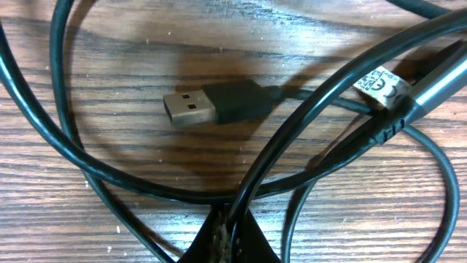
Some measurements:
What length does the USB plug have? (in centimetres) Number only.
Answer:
3.3
